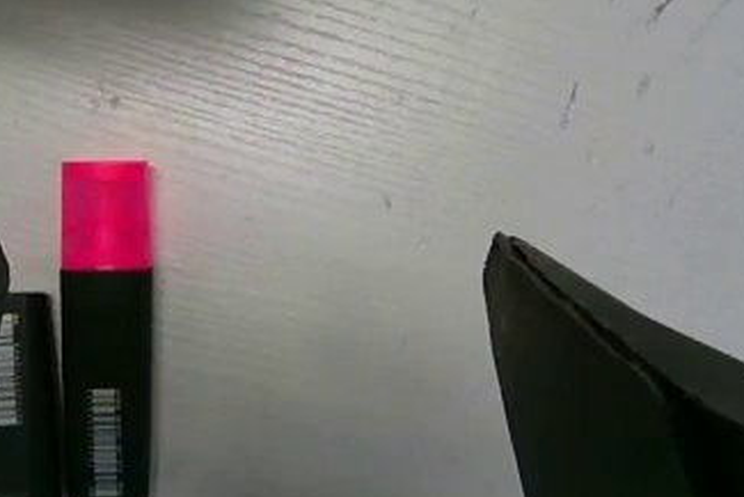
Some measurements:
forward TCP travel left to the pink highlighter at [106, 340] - 4 cm
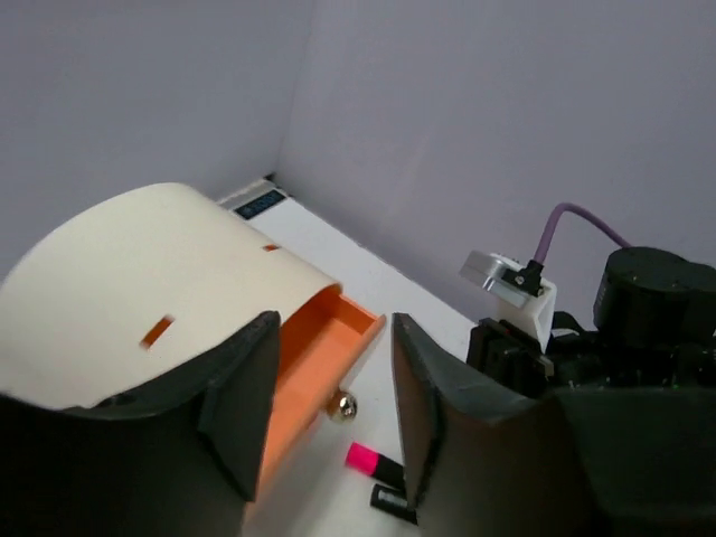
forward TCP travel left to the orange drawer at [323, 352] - 10 cm
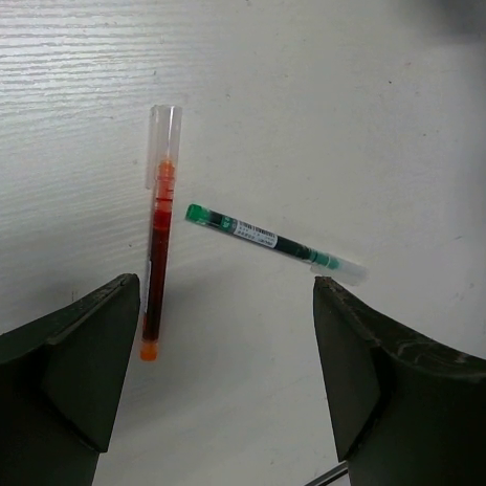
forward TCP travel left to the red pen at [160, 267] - 5 cm
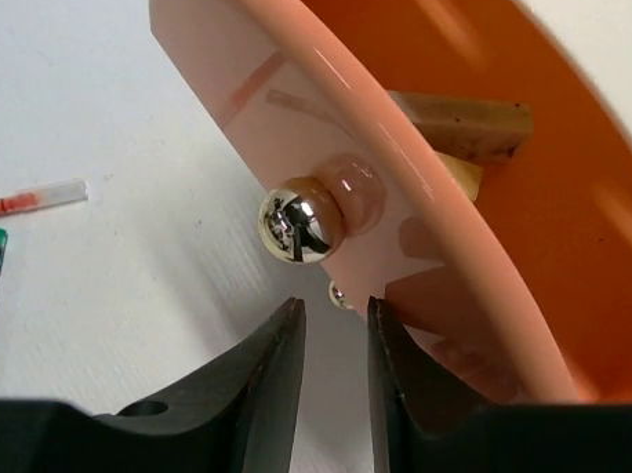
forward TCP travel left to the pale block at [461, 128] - 6 cm
